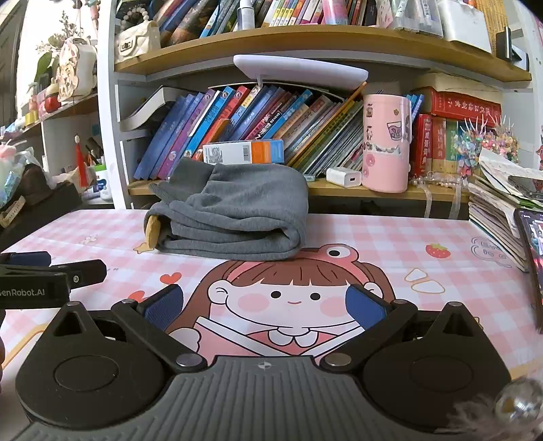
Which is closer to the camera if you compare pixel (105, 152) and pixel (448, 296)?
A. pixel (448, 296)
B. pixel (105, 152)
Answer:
A. pixel (448, 296)
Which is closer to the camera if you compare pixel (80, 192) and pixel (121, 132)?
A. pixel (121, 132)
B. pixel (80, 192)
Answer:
A. pixel (121, 132)
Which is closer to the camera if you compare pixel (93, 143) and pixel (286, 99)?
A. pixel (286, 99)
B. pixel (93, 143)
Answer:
A. pixel (286, 99)
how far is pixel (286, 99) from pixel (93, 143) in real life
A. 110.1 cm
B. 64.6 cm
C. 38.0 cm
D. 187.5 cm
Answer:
B. 64.6 cm
